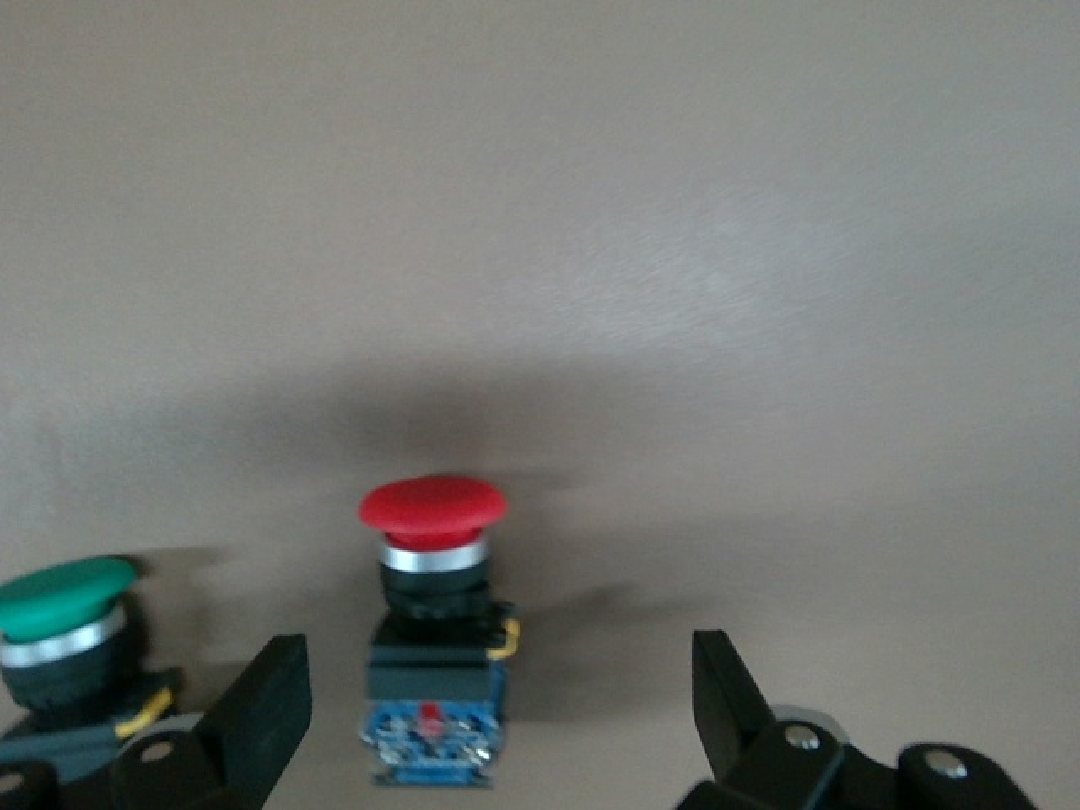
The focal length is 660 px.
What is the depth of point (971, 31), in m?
0.185
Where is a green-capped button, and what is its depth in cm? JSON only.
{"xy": [46, 603], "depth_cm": 17.8}
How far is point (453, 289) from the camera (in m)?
0.194
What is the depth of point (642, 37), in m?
0.187
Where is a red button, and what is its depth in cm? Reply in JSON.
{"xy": [436, 513], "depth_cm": 17.5}
